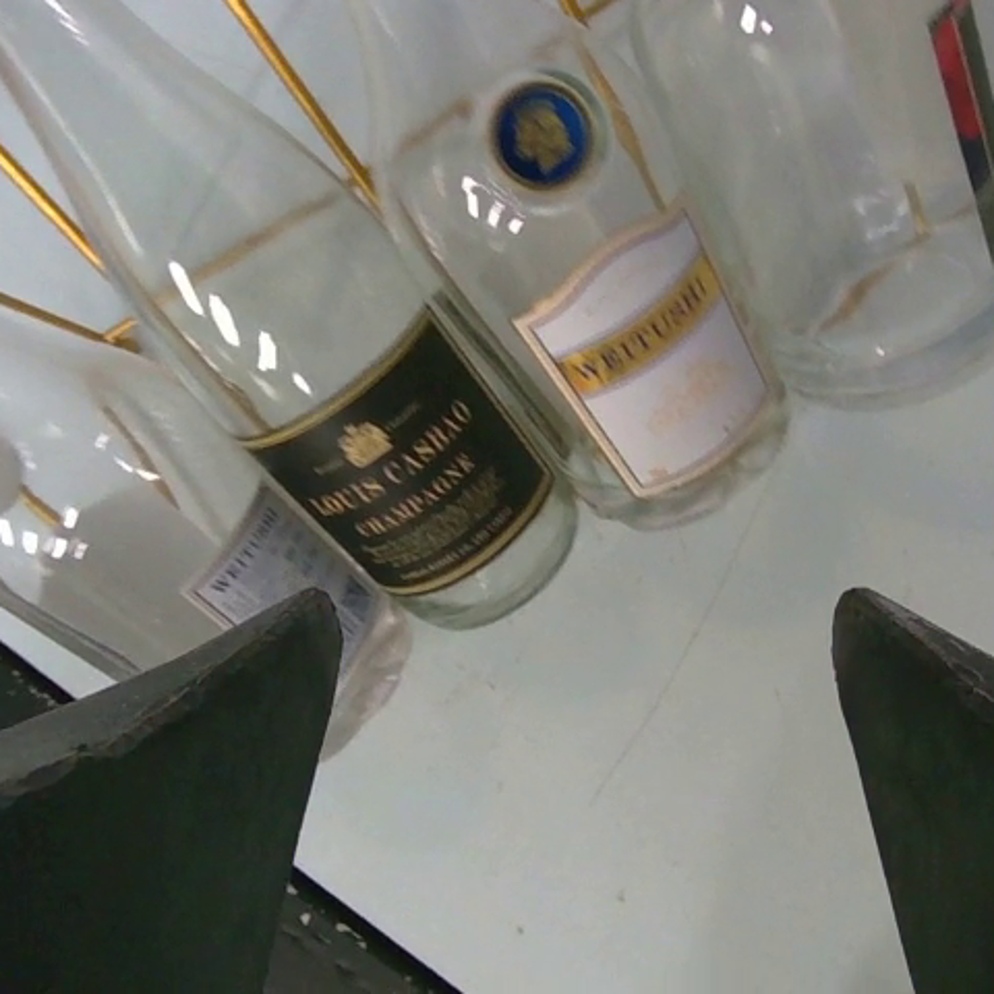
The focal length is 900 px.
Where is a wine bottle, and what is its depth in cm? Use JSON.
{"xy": [537, 197], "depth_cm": 23.7}
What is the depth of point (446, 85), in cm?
23.5
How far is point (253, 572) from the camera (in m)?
0.29
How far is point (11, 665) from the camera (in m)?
0.43
